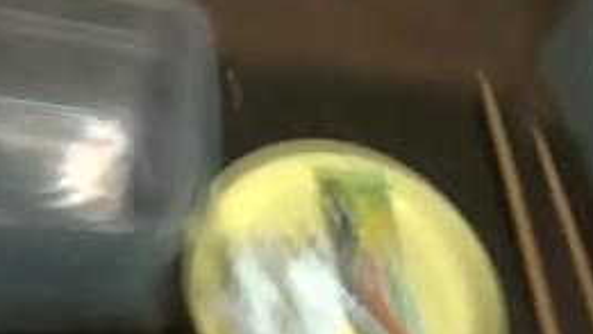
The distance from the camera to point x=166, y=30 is 37.4 centimeters.
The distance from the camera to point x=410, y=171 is 48.7 centimeters.
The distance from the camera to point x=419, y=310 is 42.8 centimeters.
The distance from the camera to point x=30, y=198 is 39.6 centimeters.
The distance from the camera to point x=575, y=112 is 56.1 centimeters.
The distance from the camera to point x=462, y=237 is 45.2 centimeters.
